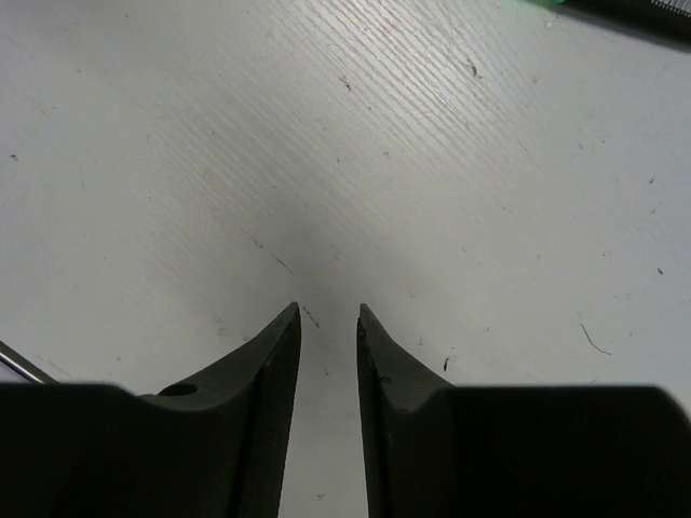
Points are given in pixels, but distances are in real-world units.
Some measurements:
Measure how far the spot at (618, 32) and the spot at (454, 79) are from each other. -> 3.1 inches
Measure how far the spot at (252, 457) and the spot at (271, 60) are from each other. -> 7.3 inches
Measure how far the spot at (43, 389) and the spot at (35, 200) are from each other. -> 9.5 inches
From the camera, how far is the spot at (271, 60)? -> 8.0 inches
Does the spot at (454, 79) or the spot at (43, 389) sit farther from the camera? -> the spot at (454, 79)
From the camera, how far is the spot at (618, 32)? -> 7.7 inches
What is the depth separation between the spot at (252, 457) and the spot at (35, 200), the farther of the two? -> 5.8 inches
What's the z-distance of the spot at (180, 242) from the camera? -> 9.1 inches
